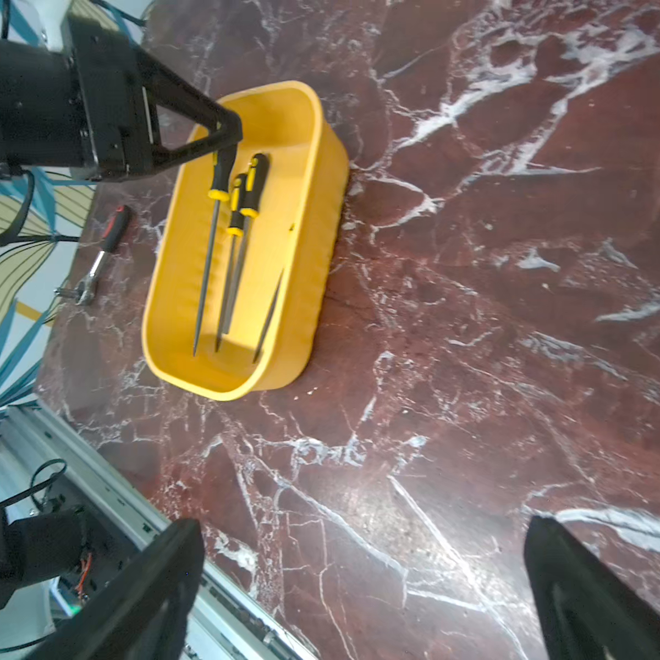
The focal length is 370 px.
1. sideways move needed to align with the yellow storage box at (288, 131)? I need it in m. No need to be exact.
left 0.07 metres
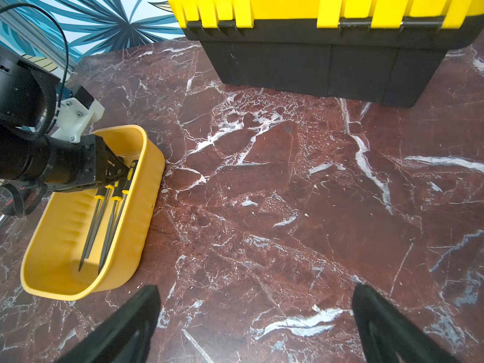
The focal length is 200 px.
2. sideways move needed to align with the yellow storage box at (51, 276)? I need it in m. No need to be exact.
left 0.31 metres
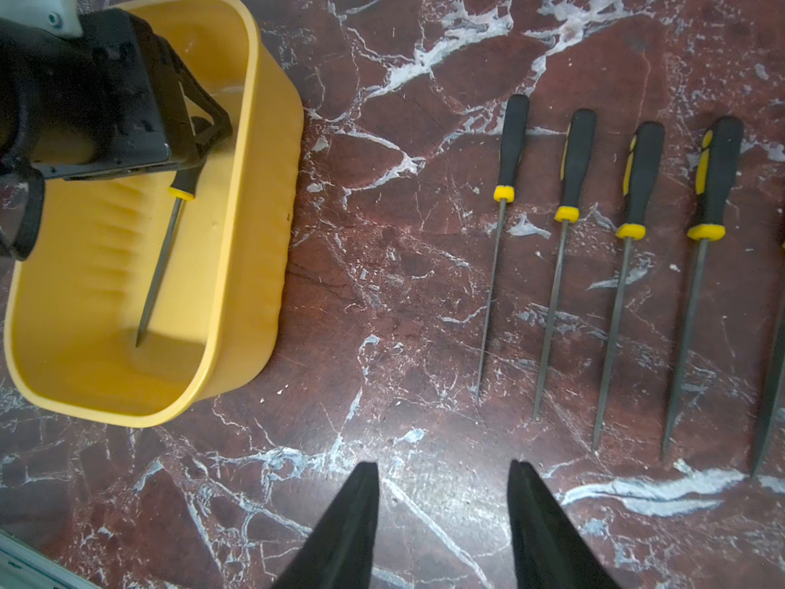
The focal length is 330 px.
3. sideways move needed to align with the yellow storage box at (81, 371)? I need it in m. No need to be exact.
left 0.25 metres
